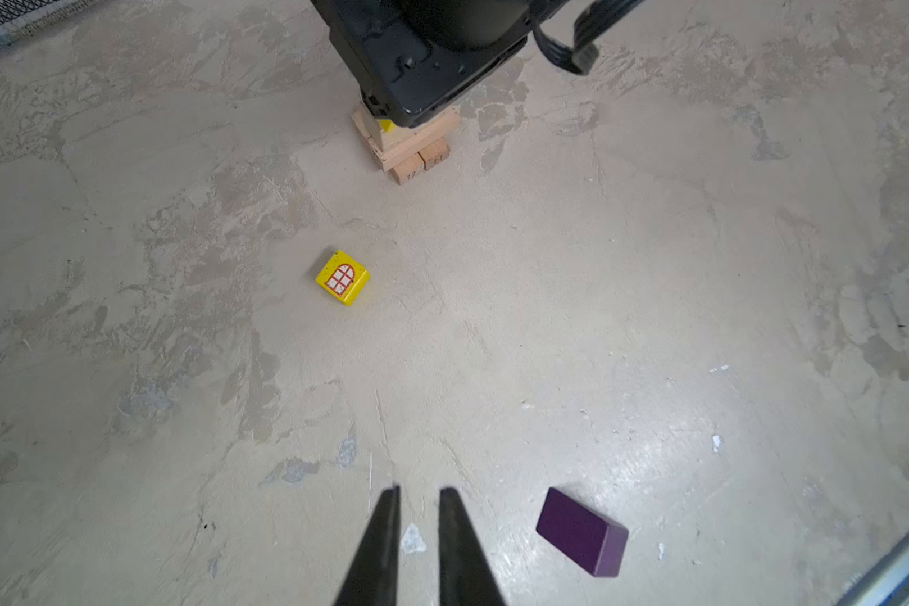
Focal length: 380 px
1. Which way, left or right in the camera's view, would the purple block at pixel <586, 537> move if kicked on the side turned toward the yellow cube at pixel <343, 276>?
right
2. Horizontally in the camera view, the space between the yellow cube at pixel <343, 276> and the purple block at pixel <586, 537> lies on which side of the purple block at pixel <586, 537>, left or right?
left
